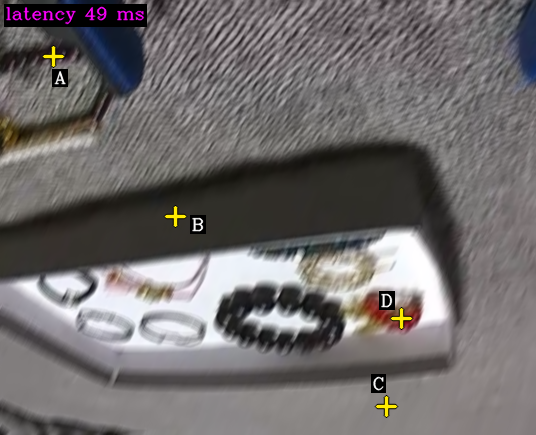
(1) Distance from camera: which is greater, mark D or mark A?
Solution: Mark D is deeper.
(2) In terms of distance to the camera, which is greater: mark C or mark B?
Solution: mark C
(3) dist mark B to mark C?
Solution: Estimated: 389 millimetres.
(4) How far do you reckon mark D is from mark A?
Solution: Around 229 millimetres.
